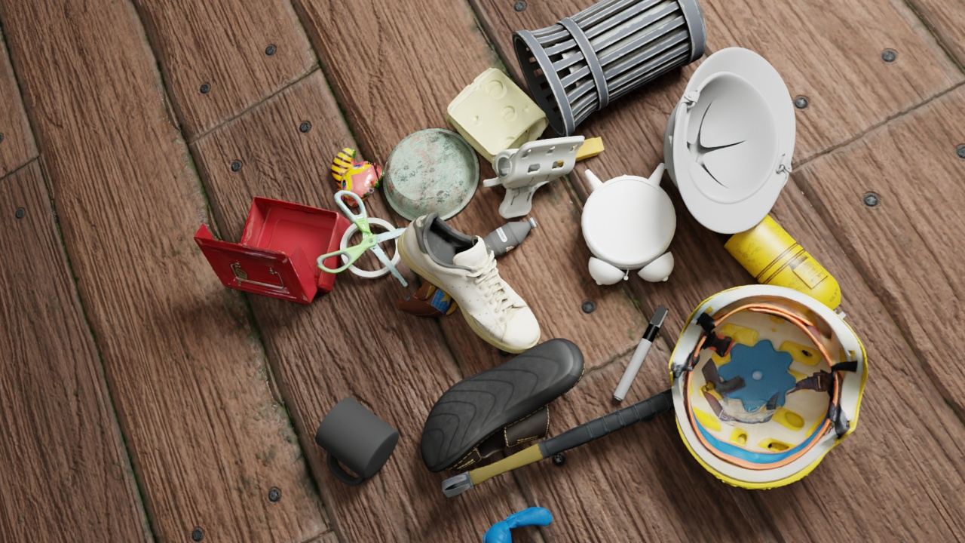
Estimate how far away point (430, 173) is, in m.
1.04
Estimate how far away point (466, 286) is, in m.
0.90
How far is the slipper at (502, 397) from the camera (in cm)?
93.7
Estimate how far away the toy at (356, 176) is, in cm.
107.5
